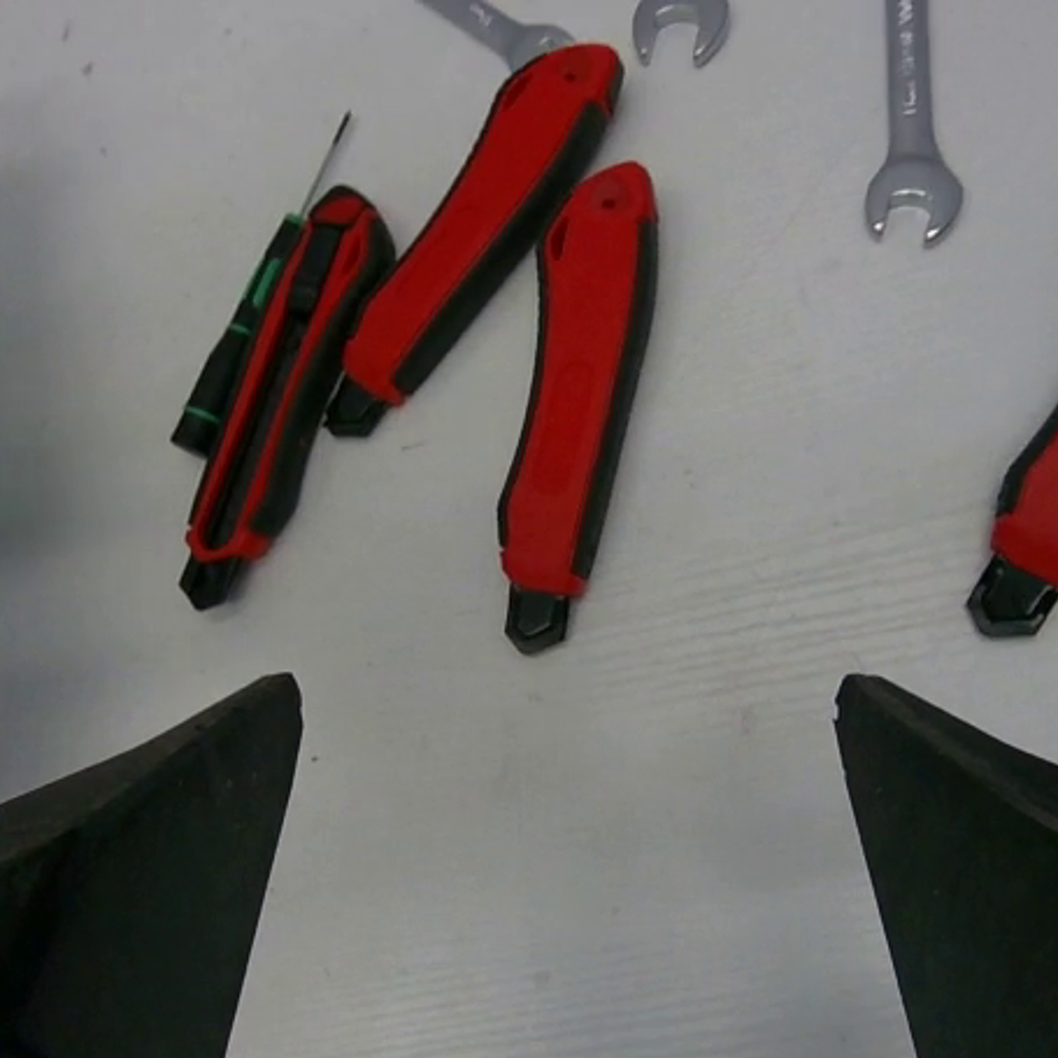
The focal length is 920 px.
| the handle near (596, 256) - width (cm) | 3.0 |
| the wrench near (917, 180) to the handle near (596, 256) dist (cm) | 10.4 |
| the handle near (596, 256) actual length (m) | 0.156 |
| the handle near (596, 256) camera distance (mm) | 289 |
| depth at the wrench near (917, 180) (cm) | 28.7 |
